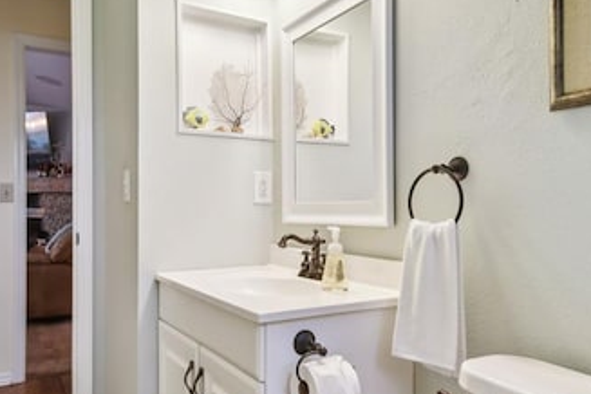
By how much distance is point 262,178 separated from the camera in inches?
76.1

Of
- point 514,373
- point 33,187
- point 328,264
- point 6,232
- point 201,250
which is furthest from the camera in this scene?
point 33,187

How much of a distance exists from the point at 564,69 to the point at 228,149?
3.92 feet

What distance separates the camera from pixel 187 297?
1459mm

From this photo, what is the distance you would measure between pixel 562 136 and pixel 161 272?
1.29 meters

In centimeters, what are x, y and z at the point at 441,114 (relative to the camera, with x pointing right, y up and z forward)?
(37, 21, 124)

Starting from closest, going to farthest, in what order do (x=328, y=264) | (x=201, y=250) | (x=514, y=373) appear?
1. (x=514, y=373)
2. (x=328, y=264)
3. (x=201, y=250)

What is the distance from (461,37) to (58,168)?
576 cm

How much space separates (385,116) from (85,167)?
56.0 inches

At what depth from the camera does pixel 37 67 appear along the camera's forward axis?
519cm

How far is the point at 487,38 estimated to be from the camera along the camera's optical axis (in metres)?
1.12

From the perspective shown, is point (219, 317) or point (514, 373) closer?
point (514, 373)

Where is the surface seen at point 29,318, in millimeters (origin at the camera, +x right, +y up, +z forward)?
(-2317, -1060, 4115)

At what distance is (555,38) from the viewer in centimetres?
97

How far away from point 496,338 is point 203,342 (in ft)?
2.49

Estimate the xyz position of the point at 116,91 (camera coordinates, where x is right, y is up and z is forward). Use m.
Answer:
(-0.74, 0.43, 1.95)

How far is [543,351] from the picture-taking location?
1005 mm

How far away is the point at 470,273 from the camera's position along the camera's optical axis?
1.15m

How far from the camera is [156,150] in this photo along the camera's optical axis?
67.1 inches

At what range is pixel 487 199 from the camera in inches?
44.2

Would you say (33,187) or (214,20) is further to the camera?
(33,187)

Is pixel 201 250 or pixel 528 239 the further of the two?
pixel 201 250

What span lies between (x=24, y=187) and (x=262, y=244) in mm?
1738
